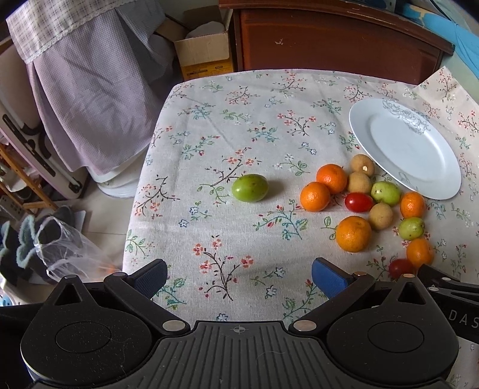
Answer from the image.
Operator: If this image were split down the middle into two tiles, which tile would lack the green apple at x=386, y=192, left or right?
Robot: Left.
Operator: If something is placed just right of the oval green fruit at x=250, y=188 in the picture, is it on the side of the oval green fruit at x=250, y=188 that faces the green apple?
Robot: Yes.
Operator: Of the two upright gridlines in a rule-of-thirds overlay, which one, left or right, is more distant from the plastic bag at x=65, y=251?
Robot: Right.
